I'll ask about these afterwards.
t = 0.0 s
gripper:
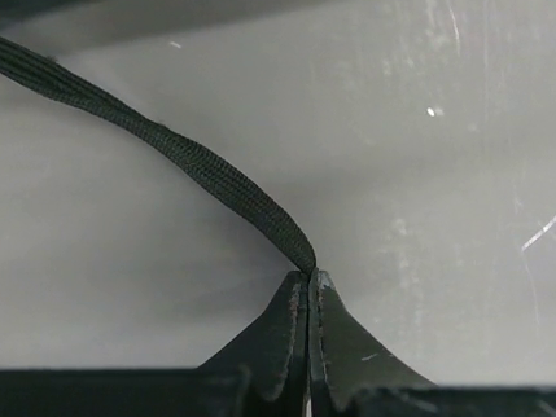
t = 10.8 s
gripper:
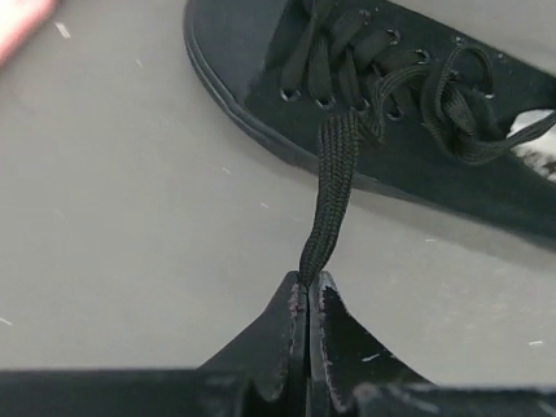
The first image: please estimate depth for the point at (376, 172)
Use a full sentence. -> The point at (376, 172) lies at roughly 14.6 cm from the camera.
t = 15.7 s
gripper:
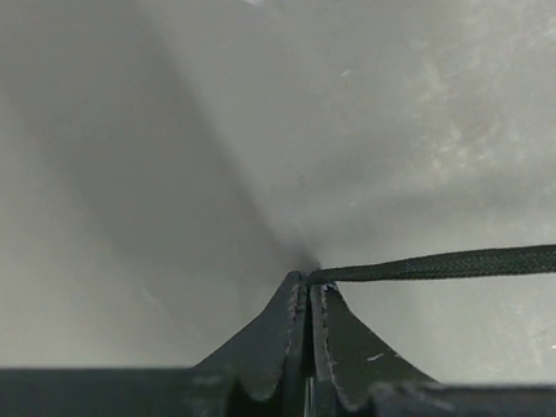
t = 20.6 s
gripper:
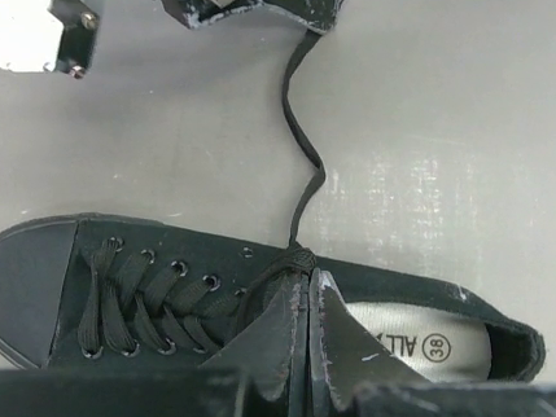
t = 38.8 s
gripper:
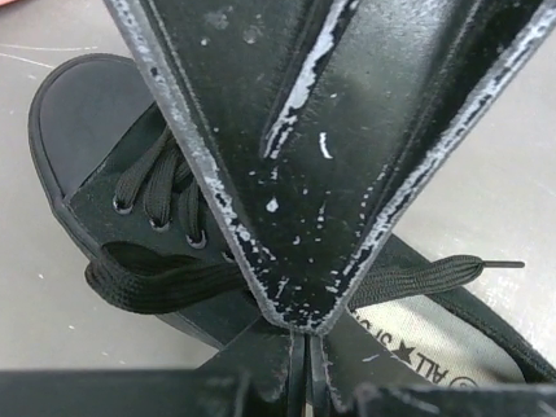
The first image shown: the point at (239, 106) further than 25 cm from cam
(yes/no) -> no
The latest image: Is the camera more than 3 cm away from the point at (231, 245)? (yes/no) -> yes
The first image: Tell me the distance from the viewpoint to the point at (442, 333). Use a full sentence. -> The point at (442, 333) has a depth from the camera of 16.1 cm.
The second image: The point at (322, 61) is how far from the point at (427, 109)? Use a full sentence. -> Going straight from the point at (427, 109) to the point at (322, 61) covers 5.4 cm.
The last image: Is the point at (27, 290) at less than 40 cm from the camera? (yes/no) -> yes
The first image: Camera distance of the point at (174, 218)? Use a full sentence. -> The point at (174, 218) lies at roughly 15.2 cm from the camera.
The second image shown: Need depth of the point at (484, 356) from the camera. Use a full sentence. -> The camera depth at the point at (484, 356) is 24.4 cm.
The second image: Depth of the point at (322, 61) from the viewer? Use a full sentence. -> The point at (322, 61) sits 22.0 cm from the camera.
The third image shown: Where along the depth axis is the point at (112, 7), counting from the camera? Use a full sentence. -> The point at (112, 7) lies at roughly 12.6 cm from the camera.
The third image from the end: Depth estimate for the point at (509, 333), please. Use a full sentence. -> Along the camera's viewing axis, the point at (509, 333) is 15.2 cm out.
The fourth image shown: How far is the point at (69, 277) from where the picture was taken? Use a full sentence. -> From where the picture was taken, the point at (69, 277) is about 22.6 cm away.
